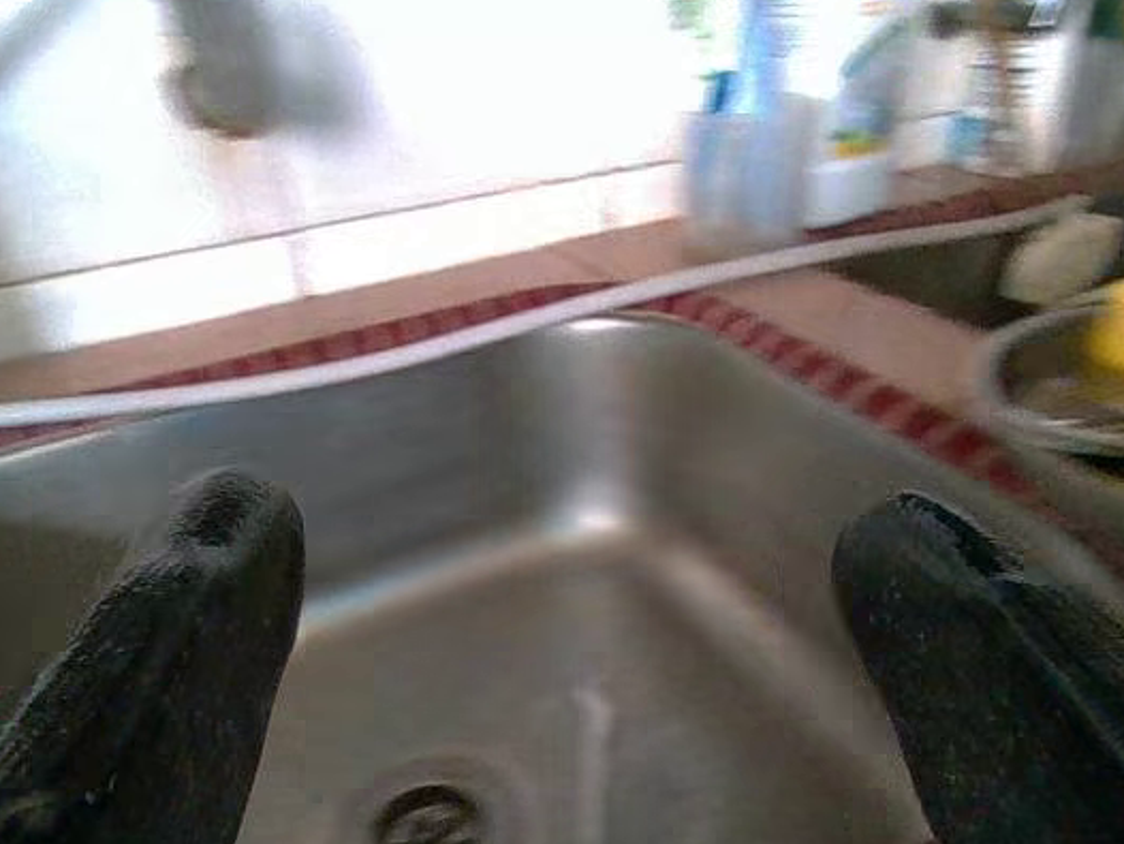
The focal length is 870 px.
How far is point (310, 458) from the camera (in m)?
0.41
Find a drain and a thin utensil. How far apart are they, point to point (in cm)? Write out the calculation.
Drain: at (432, 834), depth: about 35.8 cm
Thin utensil: at (588, 780), depth: about 37.5 cm
Difference across the image: about 6.8 cm
Depth difference = 37.5 - 35.8 = 1.7 cm
Total distance = sqrt(difference across the image^2 + depth difference^2) = sqrt(6.8^2 + 1.7^2) = 7.0 cm
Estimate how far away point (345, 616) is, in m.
0.45
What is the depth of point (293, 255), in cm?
45.2
